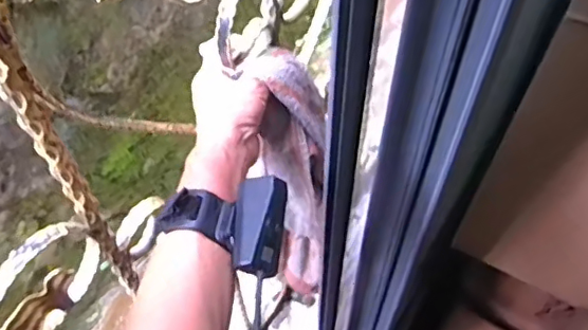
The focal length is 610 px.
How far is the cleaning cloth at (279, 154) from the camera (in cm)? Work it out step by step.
Endpoints: (266, 51), (317, 288)
Real span ≈ 26.3 cm
Span in pixels = sqrt((317 - 266)^2 + (288 - 51)^2) = 242 px
Depth = focal length * real span / span in pixels = 610 * 26.3 / 242 = 66.3 cm
